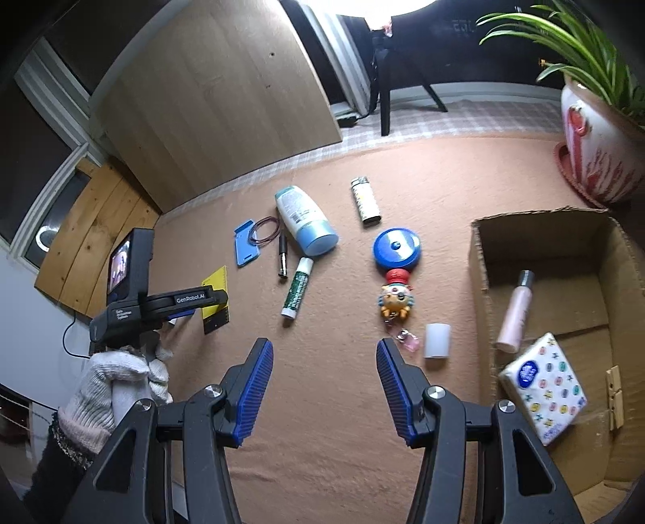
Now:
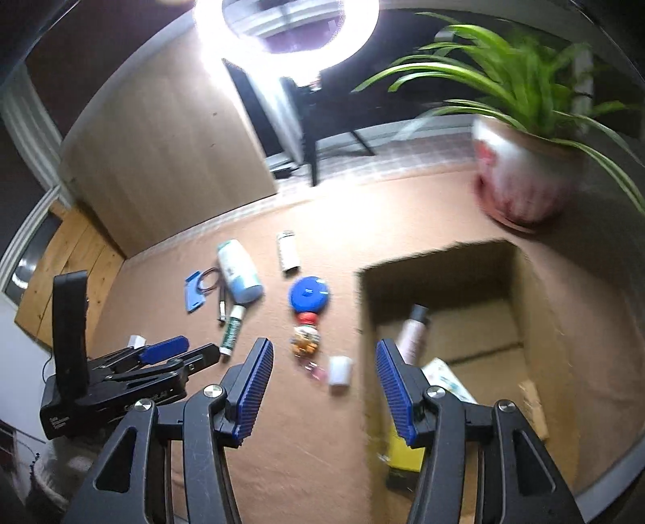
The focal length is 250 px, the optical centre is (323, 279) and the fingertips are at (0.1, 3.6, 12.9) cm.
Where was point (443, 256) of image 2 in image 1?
[551, 218]
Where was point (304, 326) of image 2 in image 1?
[394, 285]
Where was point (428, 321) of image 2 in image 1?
[534, 290]
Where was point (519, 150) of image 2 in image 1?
[610, 125]
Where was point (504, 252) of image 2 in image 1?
[600, 226]
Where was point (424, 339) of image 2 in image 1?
[531, 310]
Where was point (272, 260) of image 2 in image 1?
[345, 208]
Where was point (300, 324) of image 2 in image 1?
[389, 283]
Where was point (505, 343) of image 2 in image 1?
[598, 322]
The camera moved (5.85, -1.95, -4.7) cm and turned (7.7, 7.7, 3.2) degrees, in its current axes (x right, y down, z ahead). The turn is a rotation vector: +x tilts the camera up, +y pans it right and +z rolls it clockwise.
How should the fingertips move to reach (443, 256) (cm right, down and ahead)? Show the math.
Same point in image 1: (551, 218)
Lens distortion: too large to triangulate
Depth by eye: about 21.6 cm
Right of the camera: about 11.3 cm
Down from the camera: about -2.2 cm
From the fingertips = (right, down, depth) - fingertips = (11.3, -2.2, 21.6) - (0.1, 3.6, 12.9) = (11.2, -5.8, 8.7) cm
Between the fingers? no
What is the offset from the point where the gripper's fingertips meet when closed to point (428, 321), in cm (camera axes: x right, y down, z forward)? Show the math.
Same point in image 1: (534, 290)
Lens distortion: too large to triangulate
Depth by eye: about 23.8 cm
Right of the camera: about 10.8 cm
Down from the camera: about 4.3 cm
From the fingertips = (right, down, depth) - fingertips = (10.8, 4.3, 23.8) - (0.1, 3.6, 12.9) = (10.7, 0.7, 10.9) cm
Between the fingers? no
